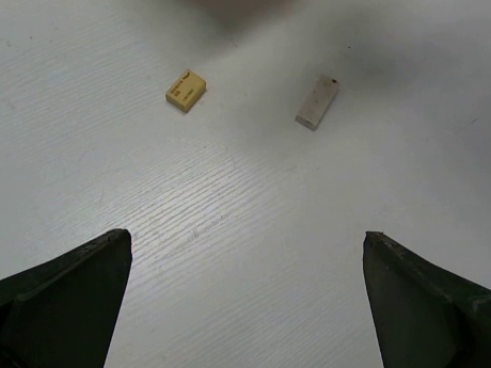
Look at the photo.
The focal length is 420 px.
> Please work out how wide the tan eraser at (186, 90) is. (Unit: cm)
3 centimeters
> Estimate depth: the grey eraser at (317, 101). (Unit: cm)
39 centimeters
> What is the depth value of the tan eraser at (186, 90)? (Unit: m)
0.37 meters
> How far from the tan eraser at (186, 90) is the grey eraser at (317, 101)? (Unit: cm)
12 centimeters
